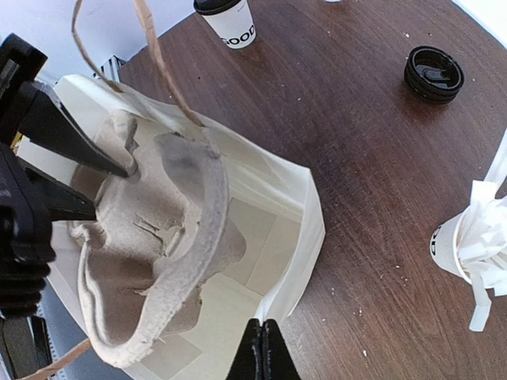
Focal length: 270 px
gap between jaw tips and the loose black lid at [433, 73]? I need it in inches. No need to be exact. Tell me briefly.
16in from the fingertips.
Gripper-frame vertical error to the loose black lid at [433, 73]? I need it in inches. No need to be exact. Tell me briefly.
The gripper should go 5in up.
